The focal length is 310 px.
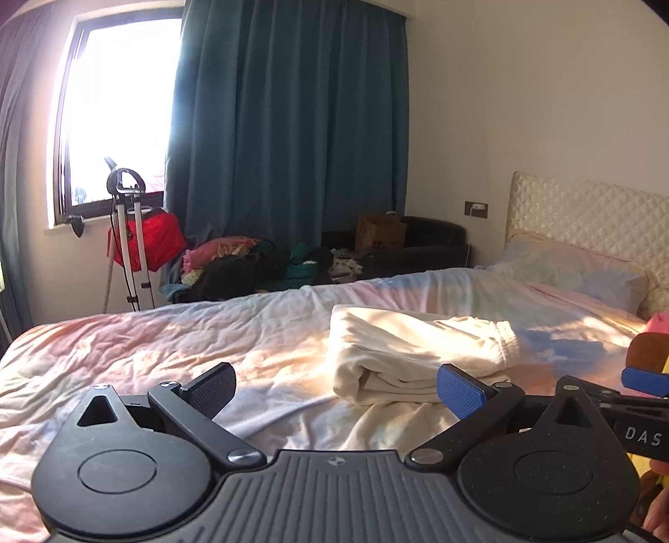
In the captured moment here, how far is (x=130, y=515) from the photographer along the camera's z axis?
0.036 meters

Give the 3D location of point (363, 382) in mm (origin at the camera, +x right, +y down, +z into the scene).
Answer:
(43, 150, 496)

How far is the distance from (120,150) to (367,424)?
2.024 m

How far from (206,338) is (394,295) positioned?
52.4 centimetres

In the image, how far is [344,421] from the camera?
1.396 ft

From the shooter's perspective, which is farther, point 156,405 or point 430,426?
point 430,426

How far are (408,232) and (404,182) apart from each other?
0.438 m

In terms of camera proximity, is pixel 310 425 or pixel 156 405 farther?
pixel 310 425

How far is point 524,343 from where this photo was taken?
63.0 centimetres

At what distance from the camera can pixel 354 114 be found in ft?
5.961

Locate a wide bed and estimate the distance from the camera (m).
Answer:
(176, 343), 0.621 m

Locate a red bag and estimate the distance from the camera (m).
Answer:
[146,242], 1.263 m

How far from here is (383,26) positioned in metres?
1.653

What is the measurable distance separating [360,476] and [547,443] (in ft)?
0.152

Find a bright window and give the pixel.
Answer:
[117, 109]

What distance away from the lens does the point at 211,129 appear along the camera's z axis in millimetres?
1471

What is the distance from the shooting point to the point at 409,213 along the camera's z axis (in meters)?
2.185

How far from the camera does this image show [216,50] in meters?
1.314

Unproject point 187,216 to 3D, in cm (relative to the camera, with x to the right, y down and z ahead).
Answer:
(-83.4, -41.5, 154.8)
